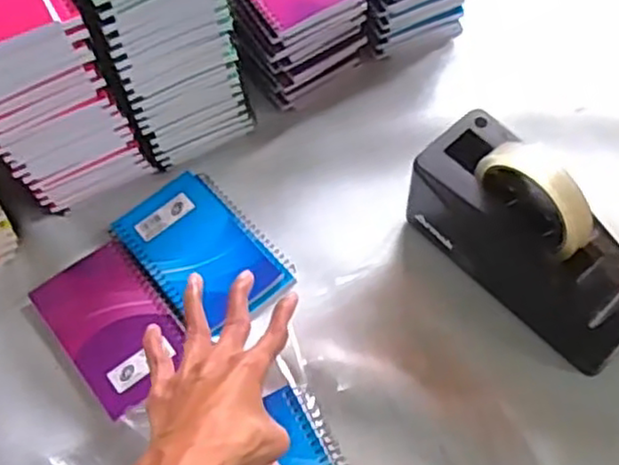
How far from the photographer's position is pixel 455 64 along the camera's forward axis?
2.175 feet

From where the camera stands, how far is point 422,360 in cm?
53.3

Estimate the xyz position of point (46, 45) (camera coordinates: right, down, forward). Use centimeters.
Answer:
(-16.7, -11.9, 46.8)

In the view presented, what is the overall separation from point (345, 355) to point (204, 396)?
15.7 centimetres

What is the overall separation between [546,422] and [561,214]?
16.2cm

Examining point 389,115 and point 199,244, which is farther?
point 389,115

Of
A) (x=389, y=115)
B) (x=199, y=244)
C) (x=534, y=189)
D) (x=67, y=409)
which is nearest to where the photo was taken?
(x=534, y=189)

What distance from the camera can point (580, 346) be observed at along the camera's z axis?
49.8cm

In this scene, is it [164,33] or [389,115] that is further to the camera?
[389,115]

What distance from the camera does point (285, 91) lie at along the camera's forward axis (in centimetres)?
64.2

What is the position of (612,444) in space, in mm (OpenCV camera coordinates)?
(230, 161, 506)

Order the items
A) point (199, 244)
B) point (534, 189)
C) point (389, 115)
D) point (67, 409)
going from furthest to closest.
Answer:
point (389, 115), point (199, 244), point (67, 409), point (534, 189)

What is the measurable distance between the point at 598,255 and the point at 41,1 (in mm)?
417

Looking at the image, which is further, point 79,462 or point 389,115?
point 389,115

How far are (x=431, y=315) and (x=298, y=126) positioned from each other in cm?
22.4

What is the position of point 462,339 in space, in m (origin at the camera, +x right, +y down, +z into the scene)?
(0.121, 0.085, 0.539)

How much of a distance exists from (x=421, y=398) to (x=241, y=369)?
0.16 metres

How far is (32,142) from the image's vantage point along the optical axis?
528 mm

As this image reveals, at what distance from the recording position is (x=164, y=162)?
0.62 m

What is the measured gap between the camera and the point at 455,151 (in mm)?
532

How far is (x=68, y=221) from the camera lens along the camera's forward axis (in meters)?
0.62

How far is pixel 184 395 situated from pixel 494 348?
0.25 m

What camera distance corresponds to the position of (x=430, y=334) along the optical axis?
21.45 inches
